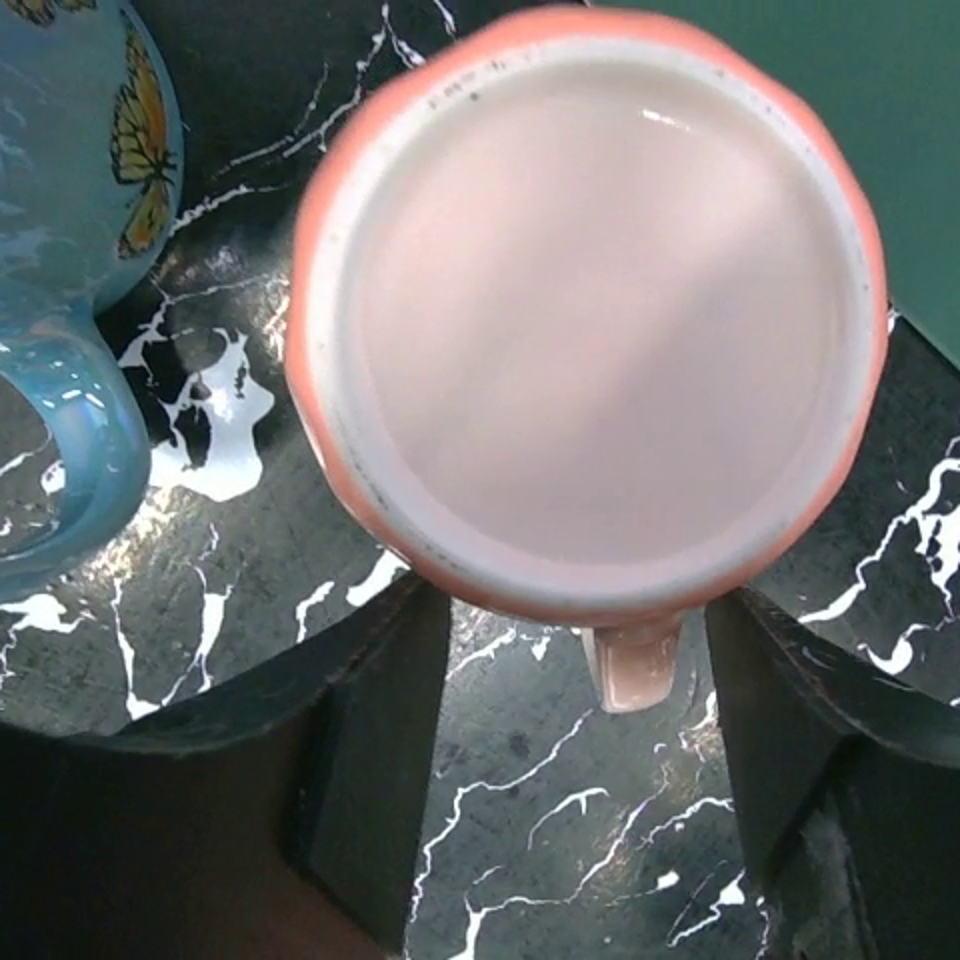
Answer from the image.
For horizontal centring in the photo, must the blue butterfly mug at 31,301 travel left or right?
Right

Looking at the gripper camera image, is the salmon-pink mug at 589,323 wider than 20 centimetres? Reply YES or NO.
NO

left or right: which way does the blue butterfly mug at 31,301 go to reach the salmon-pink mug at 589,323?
Right

